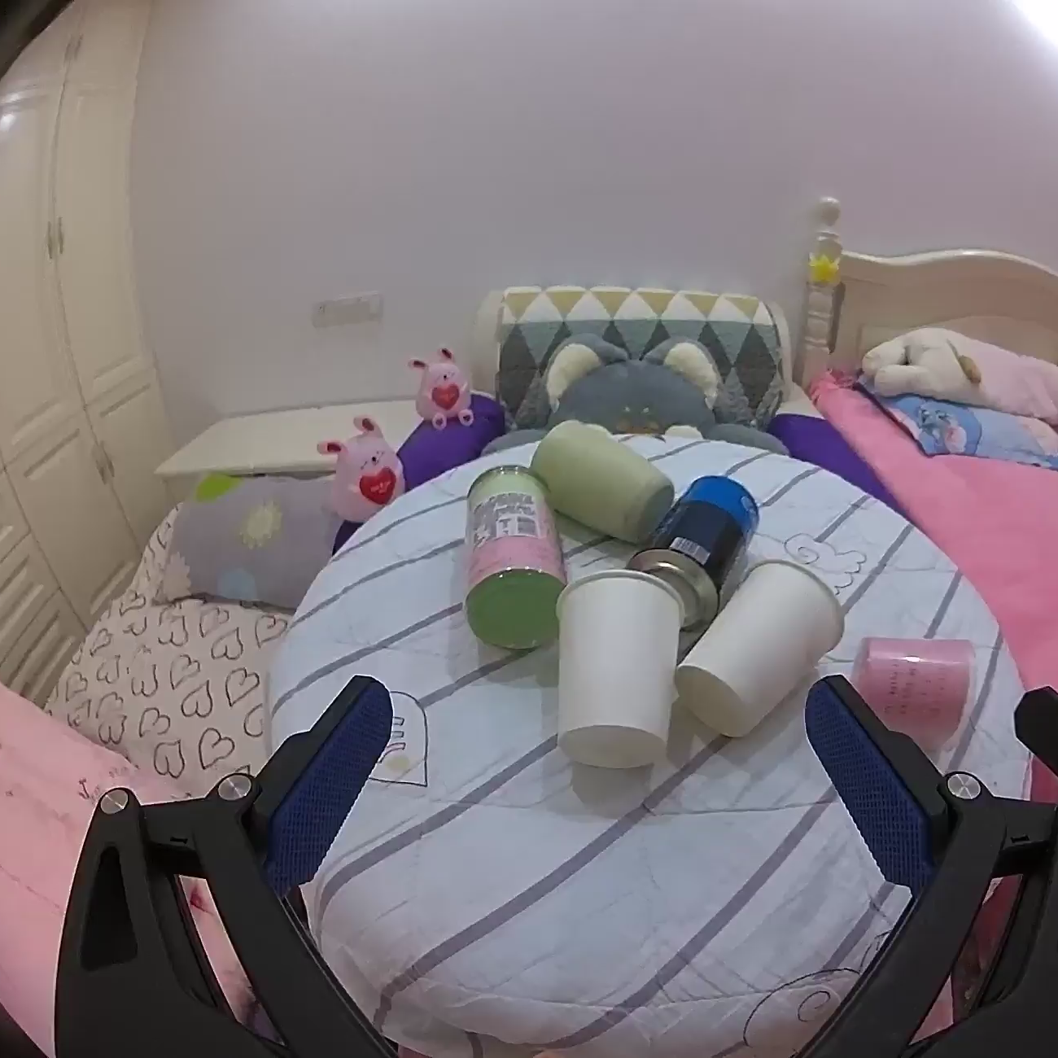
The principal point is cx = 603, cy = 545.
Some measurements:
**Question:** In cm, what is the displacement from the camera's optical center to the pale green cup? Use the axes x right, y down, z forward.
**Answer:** (0.6, -4.1, 38.8)

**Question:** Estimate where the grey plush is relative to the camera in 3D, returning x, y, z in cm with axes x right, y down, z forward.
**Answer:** (7.2, -26.9, 97.8)

